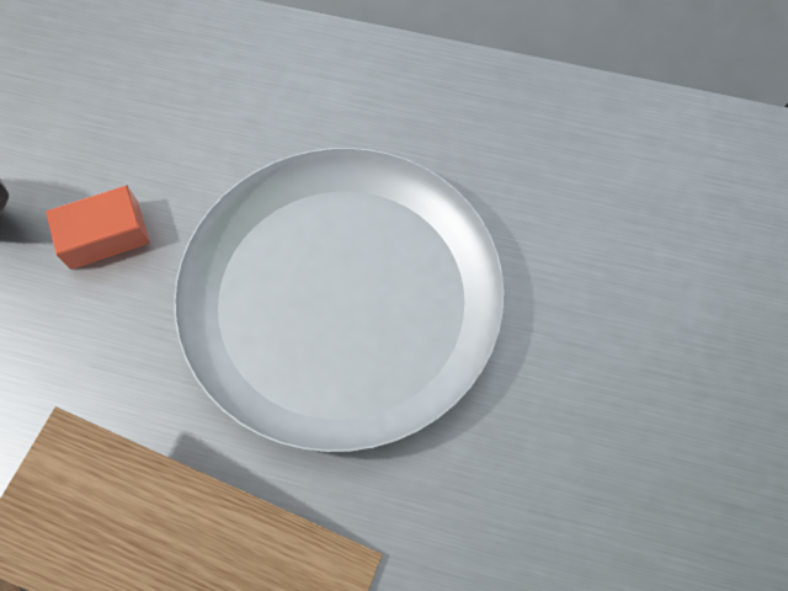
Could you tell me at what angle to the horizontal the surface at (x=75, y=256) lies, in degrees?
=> approximately 90°
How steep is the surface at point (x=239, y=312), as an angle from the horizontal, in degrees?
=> approximately 0°
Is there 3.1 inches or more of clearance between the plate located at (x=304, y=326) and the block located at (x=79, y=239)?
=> no
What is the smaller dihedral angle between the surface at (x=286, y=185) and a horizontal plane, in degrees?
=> approximately 31°
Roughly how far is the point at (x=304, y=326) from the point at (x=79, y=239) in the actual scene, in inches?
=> approximately 6.6 inches
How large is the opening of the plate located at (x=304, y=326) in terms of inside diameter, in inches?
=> approximately 8.7 inches
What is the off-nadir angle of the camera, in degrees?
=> approximately 23°
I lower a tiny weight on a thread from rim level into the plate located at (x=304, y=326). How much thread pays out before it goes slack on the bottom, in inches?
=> approximately 0.8 inches
